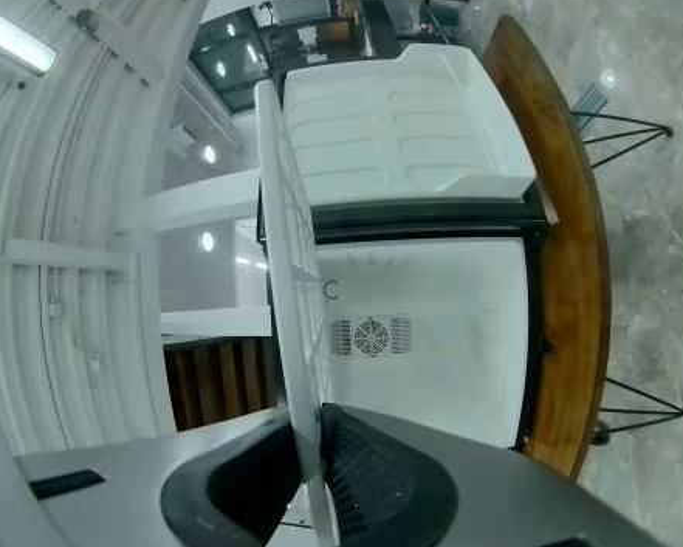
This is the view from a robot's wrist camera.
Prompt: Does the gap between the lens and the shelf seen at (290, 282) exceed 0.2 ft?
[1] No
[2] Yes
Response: 2

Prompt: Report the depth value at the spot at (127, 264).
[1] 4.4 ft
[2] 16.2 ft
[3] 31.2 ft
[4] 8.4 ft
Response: 1

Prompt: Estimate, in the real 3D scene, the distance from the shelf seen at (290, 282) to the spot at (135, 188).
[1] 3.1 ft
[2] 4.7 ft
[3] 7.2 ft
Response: 3

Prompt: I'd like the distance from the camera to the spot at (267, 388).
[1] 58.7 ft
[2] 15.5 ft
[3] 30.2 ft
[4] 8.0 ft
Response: 4

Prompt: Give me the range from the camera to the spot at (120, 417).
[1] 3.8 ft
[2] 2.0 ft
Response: 1

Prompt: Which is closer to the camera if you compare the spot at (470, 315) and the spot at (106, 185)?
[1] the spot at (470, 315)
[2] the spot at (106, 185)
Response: 1

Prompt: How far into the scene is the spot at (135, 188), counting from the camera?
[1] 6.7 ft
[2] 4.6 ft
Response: 2

